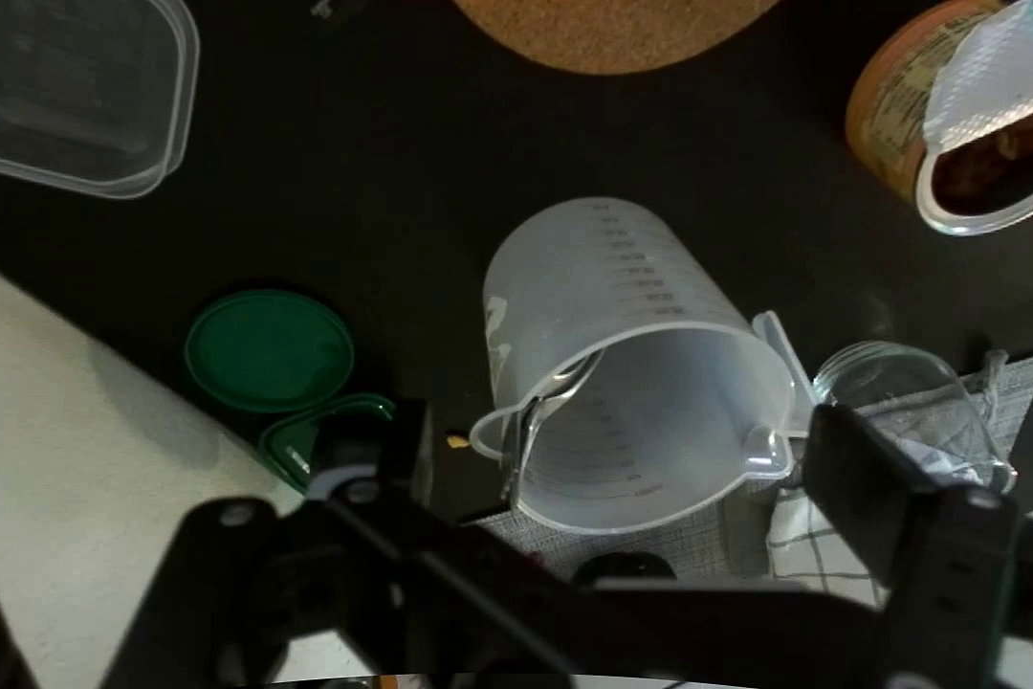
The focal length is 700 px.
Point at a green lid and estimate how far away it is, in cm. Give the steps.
Pixel: (268, 343)
Opposite edges: (185, 351), (353, 351)
Size in pixels = 353 - 185 = 168 px
Actual size ~ 8.6 cm
Distance = focal length * actual size / size in pixels = 700 * 8.6 / 168 = 35.8 cm
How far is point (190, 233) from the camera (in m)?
0.32
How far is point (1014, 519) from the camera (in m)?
0.11
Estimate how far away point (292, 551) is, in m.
0.11
